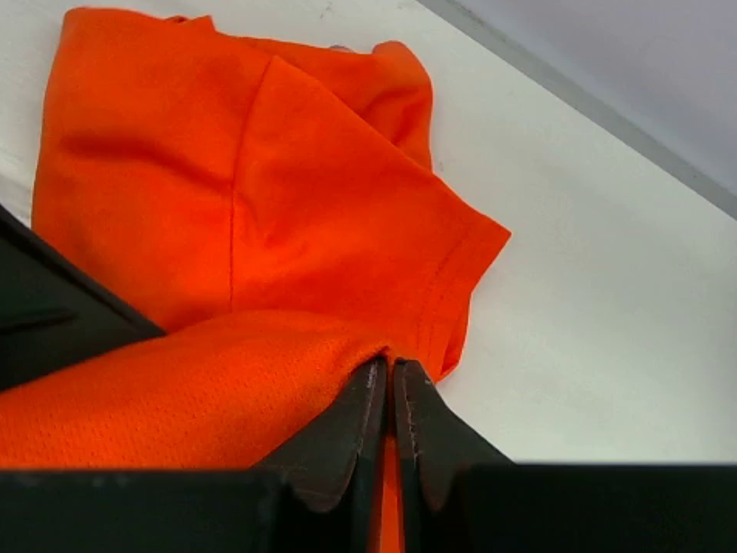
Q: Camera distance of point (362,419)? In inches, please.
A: About 4 in.
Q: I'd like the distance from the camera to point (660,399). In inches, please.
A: About 13 in.
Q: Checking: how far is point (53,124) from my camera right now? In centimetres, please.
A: About 23 cm.
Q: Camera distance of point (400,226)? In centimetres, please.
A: About 26 cm.
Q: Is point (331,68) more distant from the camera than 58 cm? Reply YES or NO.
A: NO.
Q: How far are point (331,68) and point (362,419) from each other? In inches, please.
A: About 8 in.
